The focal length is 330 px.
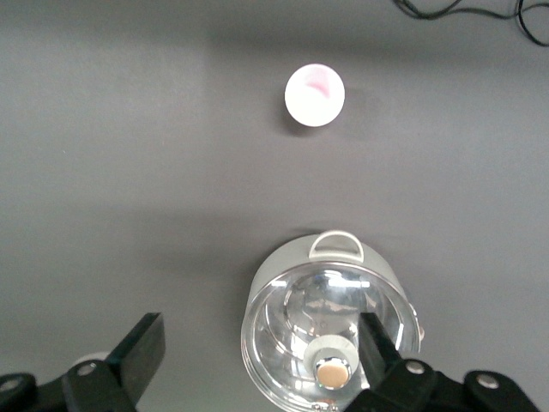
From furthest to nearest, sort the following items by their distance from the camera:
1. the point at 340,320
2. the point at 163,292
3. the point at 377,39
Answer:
the point at 163,292
the point at 340,320
the point at 377,39

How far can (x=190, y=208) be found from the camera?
21.90 inches

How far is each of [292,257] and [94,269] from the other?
1.220 feet

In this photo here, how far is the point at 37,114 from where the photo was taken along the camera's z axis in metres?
0.539

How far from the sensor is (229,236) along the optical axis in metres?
0.563

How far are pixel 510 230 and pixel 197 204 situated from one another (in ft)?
1.682

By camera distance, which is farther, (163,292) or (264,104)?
(163,292)

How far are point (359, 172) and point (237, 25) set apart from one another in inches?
11.51

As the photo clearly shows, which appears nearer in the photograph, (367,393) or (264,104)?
(367,393)

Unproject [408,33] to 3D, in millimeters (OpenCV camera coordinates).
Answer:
(194, -255, 484)

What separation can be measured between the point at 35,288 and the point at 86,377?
641 millimetres

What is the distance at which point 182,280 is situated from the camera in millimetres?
585

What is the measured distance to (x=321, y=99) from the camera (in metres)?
0.499

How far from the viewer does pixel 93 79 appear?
1.712 feet

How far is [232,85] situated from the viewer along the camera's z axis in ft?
1.682

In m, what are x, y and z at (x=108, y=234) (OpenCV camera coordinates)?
(-0.294, 0.048, 0.576)

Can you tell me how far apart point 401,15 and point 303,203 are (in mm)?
315

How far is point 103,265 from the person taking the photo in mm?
589

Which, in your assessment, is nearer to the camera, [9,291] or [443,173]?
[443,173]

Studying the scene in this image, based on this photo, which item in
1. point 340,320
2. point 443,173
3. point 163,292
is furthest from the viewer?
point 163,292

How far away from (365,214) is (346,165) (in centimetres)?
8.6

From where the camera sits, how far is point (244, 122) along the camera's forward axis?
52.3 centimetres

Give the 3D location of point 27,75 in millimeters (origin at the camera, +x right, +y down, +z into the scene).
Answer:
(-399, -210, 527)
